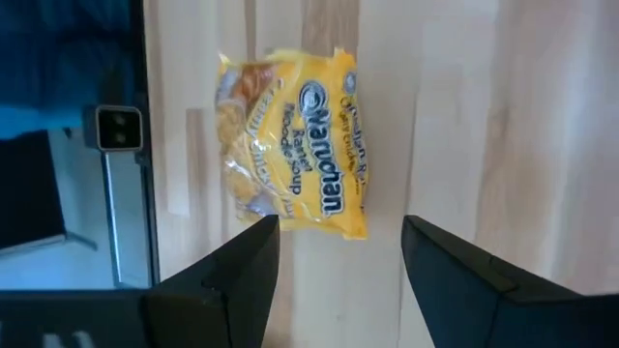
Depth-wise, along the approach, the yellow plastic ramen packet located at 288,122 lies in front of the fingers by 10.7 cm.
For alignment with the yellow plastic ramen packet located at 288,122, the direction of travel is left.
